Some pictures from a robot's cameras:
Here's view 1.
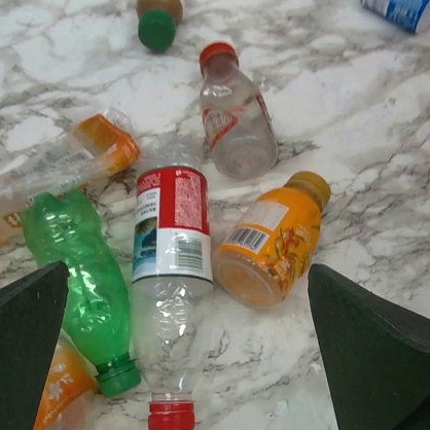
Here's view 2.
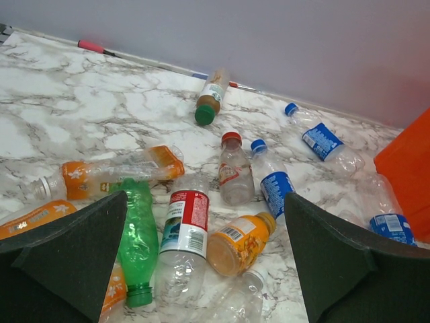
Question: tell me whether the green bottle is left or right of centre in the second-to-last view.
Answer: left

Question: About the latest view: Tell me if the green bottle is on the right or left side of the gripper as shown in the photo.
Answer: left

